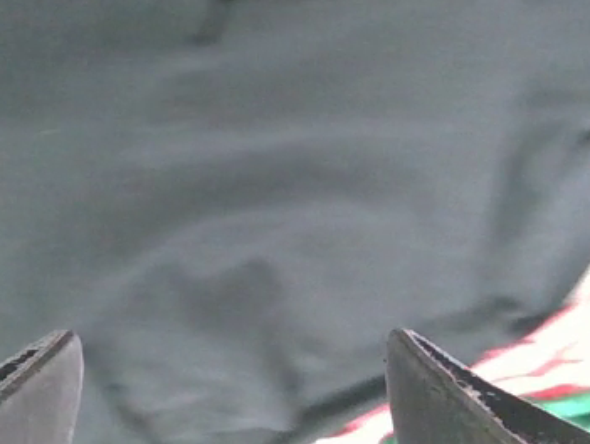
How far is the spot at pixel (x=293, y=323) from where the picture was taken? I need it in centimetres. 30.0 cm.
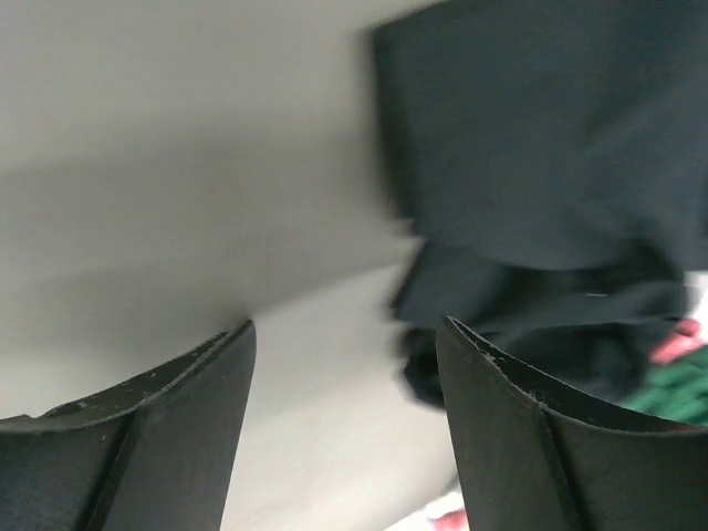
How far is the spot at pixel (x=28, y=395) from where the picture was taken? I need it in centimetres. 12.1 cm.
